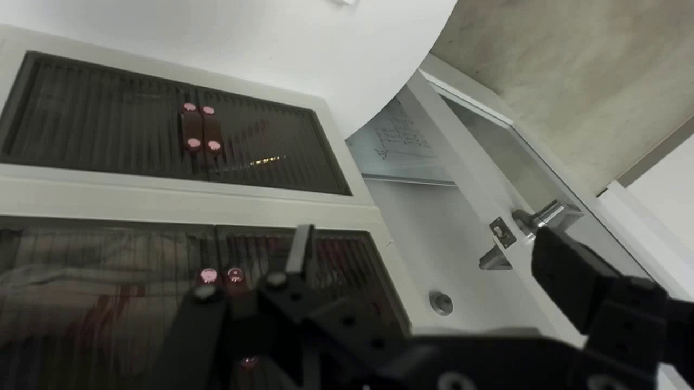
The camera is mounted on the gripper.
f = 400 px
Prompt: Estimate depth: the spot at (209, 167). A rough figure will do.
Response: 47 cm

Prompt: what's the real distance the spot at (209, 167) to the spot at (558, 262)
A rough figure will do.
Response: 41 cm

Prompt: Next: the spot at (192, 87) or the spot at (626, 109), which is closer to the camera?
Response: The spot at (192, 87)

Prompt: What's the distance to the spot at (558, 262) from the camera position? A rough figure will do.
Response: 14 cm

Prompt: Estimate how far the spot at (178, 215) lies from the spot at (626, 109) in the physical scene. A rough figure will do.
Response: 276 cm

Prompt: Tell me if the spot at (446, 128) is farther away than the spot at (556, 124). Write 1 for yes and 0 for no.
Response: 0

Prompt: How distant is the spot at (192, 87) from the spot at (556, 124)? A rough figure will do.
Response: 220 cm

